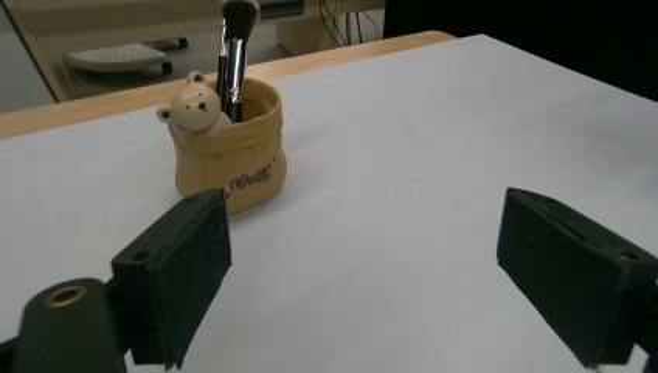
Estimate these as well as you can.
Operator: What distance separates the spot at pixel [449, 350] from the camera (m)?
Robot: About 0.191 metres from the camera.
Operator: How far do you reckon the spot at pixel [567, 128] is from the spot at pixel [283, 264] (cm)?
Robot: approx 36.3 centimetres
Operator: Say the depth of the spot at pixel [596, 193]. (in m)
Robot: Looks like 0.302 metres.
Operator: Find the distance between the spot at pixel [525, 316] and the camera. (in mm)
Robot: About 210 millimetres.
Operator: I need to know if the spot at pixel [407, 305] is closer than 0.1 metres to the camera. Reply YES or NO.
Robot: NO
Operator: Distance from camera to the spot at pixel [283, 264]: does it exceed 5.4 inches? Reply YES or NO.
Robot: YES
